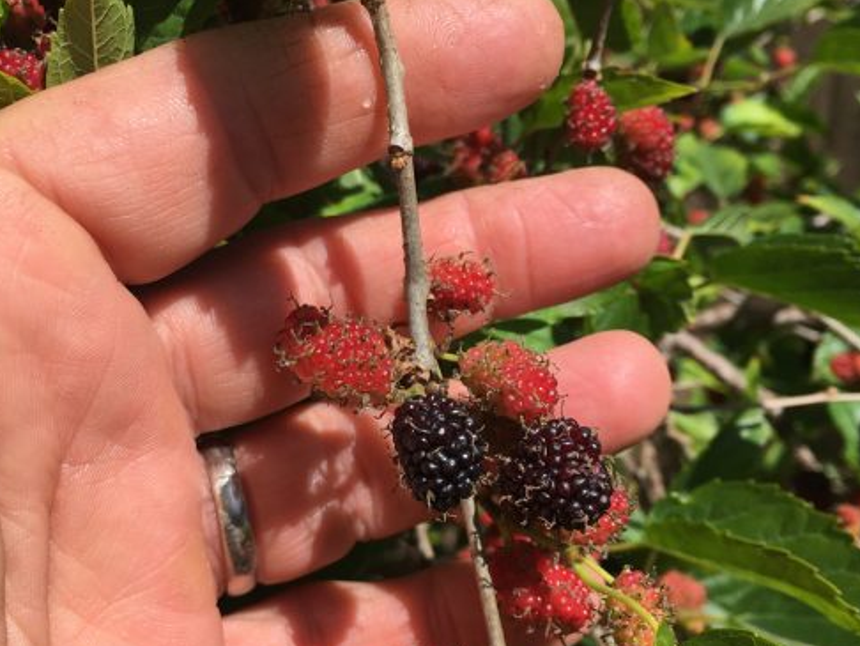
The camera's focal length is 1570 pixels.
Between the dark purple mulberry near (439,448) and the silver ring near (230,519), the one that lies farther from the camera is the silver ring.
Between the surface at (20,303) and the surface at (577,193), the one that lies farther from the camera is the surface at (577,193).
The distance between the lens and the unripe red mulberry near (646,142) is 24 centimeters.
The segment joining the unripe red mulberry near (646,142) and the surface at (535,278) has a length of 3 centimeters.
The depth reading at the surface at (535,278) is 24 centimeters.
